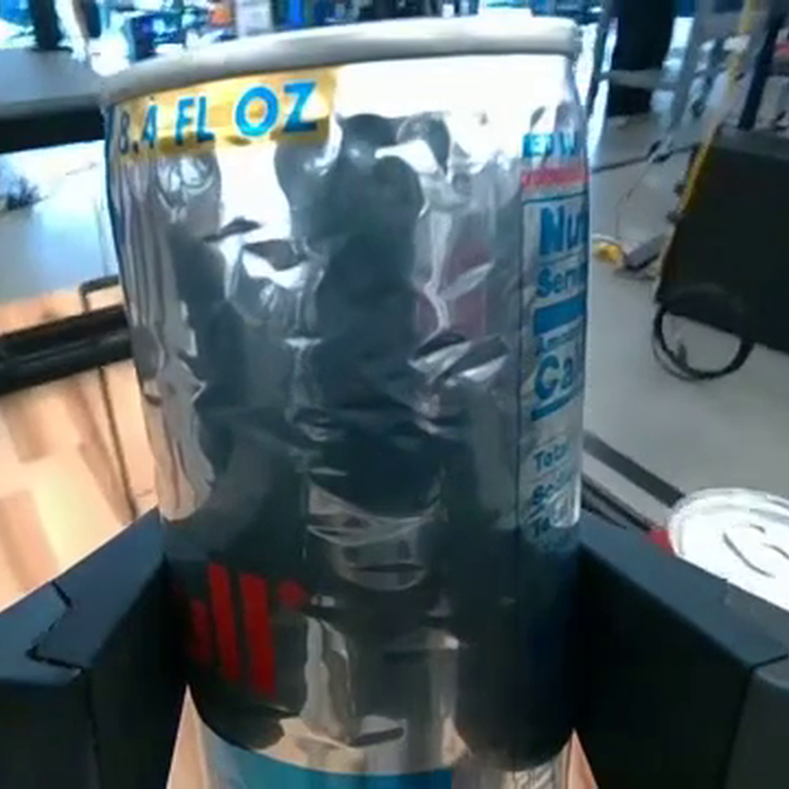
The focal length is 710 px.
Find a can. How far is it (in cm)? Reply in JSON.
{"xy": [347, 167], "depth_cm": 6.1}
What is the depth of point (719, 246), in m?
2.216
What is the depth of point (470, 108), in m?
0.061
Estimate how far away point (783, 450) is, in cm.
184.5
